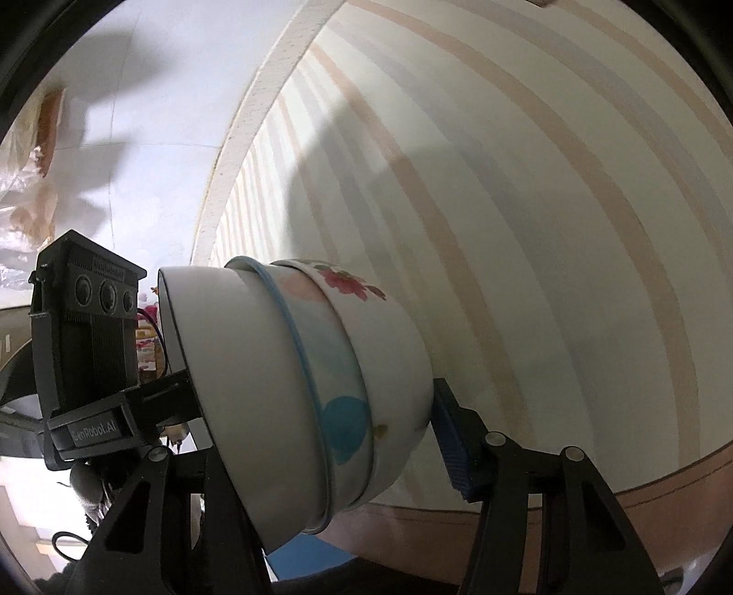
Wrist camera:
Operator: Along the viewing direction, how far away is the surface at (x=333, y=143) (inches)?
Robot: 7.4
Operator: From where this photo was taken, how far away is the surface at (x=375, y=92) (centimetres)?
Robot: 15.2
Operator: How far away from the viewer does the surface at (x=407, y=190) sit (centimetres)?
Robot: 14.3
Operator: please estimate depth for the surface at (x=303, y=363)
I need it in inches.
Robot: 2.8
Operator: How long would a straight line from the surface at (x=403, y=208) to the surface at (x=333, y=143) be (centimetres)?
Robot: 9.4
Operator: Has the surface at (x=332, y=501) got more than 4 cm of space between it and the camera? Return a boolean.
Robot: True
